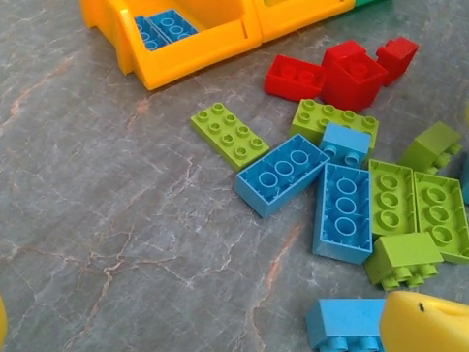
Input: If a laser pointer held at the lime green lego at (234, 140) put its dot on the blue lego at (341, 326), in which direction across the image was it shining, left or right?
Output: right
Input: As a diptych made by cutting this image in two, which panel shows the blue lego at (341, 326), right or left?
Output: right
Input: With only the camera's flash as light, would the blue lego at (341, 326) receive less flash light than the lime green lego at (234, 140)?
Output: no
